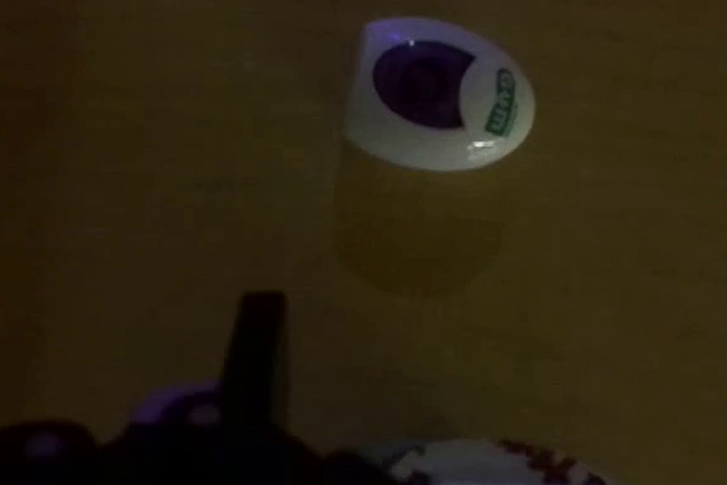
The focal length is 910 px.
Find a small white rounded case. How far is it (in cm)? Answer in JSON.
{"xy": [442, 90], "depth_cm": 23.8}
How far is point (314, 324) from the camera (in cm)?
24.9
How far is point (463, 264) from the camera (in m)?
0.26
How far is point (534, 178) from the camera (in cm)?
26.0
